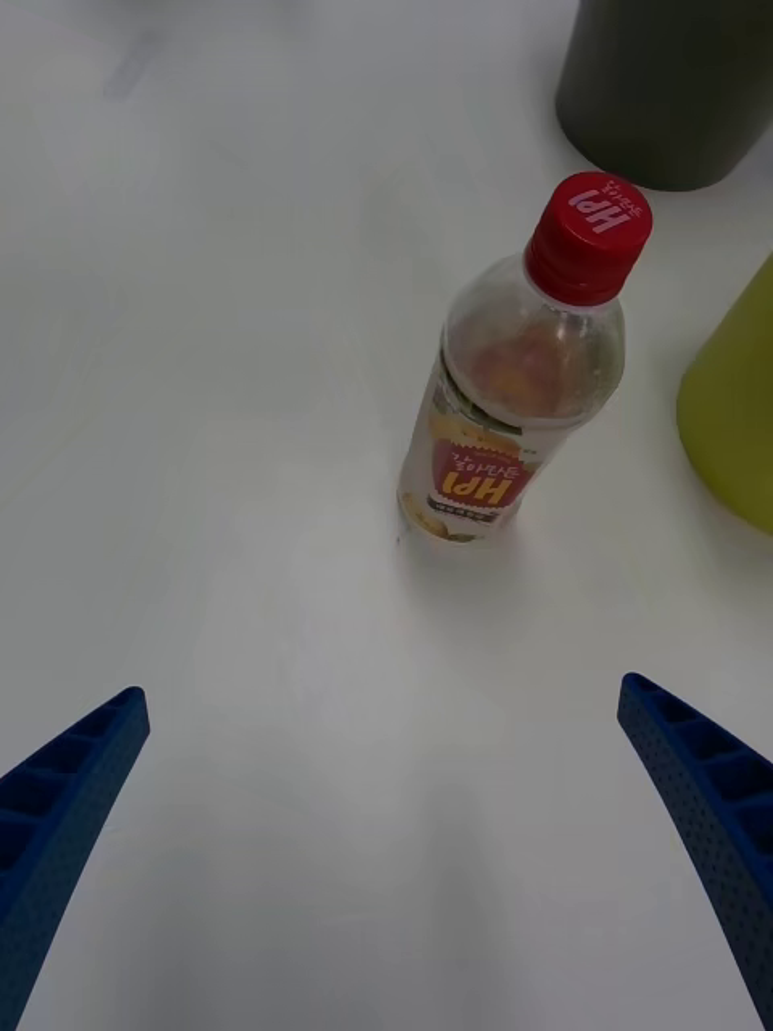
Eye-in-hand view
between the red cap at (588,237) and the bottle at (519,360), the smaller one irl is the red cap.
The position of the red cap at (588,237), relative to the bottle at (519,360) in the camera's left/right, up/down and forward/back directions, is 0.4 inches right, 0.9 inches up and 1.6 inches back.
